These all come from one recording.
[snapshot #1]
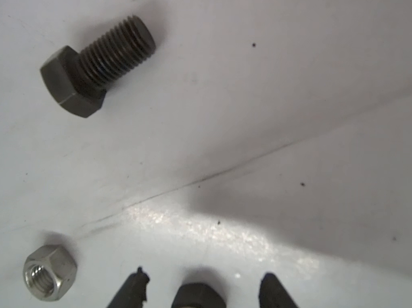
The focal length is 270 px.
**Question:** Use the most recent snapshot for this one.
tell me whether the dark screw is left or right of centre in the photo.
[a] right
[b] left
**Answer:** b

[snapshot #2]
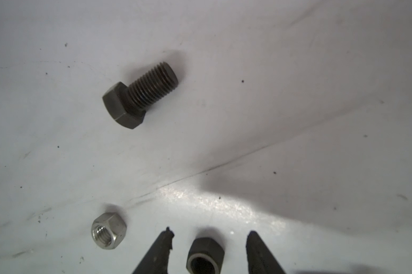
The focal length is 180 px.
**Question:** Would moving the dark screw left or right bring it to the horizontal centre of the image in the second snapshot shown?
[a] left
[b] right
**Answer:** b

